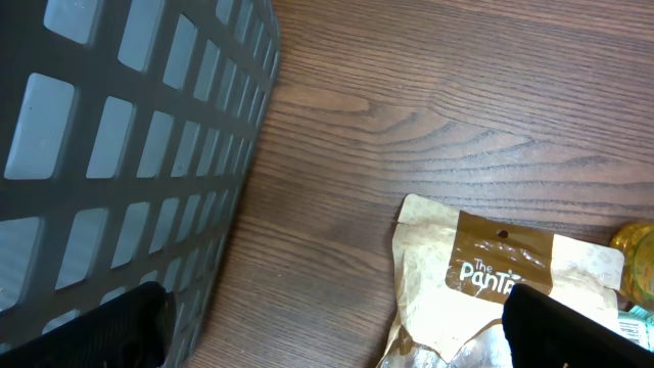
[request] To keep a napkin apart from the yellow liquid bottle located at (x=632, y=240), which side of the photo, right or left, should it be placed on?
(A) left
(B) right
[reply] (A)
[request] Pushing the grey basket located at (x=139, y=77) from its left side in the image, would it travel toward the edge or the middle of the photo?
(A) the middle
(B) the edge
[reply] (A)
[request] Suppose the yellow liquid bottle located at (x=632, y=240) gets nudged to the left in the picture; would it end up more centred?
(A) yes
(B) no
[reply] (A)
[request] If the grey basket located at (x=139, y=77) were slid straight up to the top edge of the photo, would it still be in the right half?
(A) yes
(B) no
[reply] (B)
